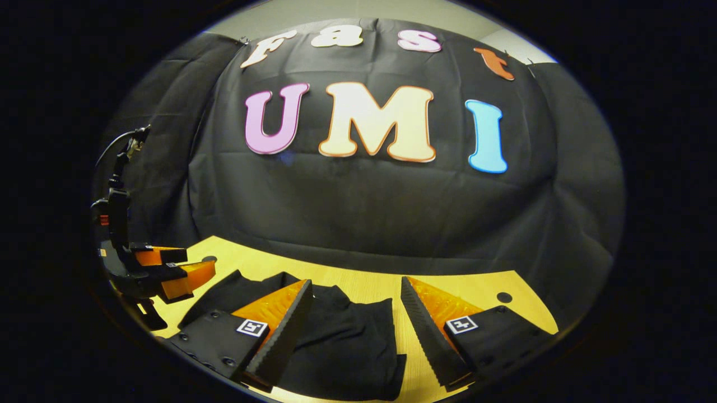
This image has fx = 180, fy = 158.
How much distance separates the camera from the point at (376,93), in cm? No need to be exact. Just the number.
47
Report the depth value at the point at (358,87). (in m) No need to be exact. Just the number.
0.47
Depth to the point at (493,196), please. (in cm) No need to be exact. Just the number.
50
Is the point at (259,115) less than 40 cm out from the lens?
No
